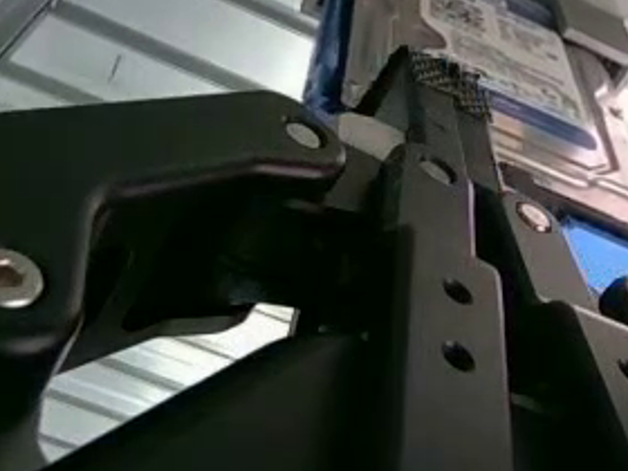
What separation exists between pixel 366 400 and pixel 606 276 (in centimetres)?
17.7

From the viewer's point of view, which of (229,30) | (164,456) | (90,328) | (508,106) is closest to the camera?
(164,456)

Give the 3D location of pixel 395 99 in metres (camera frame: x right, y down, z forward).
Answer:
(0.014, -0.023, 0.151)

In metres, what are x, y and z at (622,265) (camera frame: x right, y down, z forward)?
(0.084, 0.008, 0.241)

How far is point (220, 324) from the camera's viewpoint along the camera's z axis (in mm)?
112

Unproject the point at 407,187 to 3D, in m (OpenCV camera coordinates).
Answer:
(0.012, -0.006, 0.114)

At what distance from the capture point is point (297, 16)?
14.89 inches

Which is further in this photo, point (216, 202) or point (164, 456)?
point (216, 202)

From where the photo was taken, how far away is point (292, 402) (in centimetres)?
8.1

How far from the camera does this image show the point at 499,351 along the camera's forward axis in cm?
8.8

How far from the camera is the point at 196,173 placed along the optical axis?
9.7 cm

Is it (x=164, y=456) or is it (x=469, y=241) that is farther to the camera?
(x=469, y=241)

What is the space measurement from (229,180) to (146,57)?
0.312 m

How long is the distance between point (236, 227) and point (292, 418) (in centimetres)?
3.2

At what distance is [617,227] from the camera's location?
238 millimetres

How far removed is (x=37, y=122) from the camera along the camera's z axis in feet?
0.304

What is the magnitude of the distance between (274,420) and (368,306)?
2.5cm

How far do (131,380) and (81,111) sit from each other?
17.29 inches

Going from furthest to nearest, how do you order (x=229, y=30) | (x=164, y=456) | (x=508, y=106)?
(x=229, y=30)
(x=508, y=106)
(x=164, y=456)

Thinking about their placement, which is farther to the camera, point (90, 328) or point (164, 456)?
point (90, 328)

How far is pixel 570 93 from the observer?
0.945 feet

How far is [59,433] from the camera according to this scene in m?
0.550

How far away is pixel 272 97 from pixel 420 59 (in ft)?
0.169
